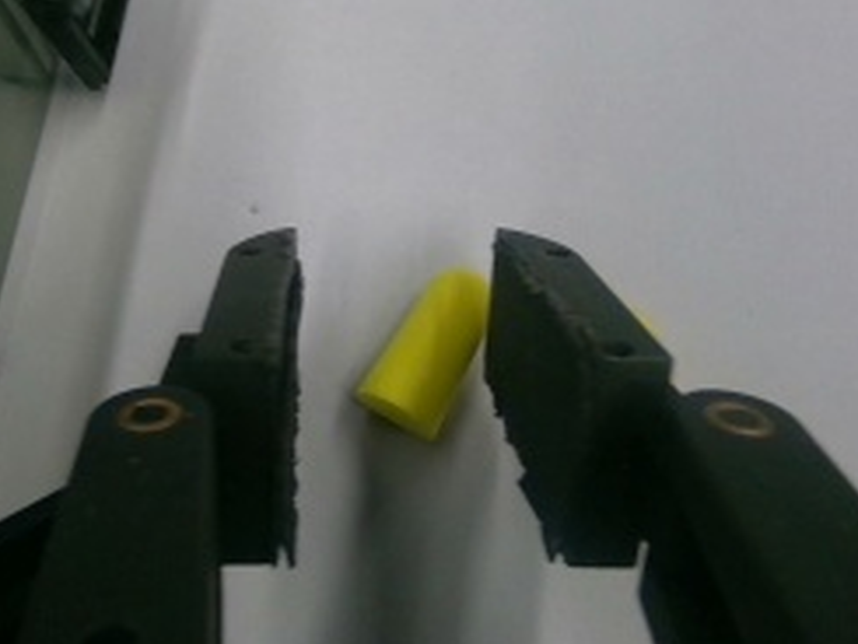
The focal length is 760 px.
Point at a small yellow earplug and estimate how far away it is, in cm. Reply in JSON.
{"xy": [407, 390], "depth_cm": 10.6}
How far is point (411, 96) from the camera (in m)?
0.14
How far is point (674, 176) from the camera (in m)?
0.13
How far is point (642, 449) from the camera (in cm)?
7.1
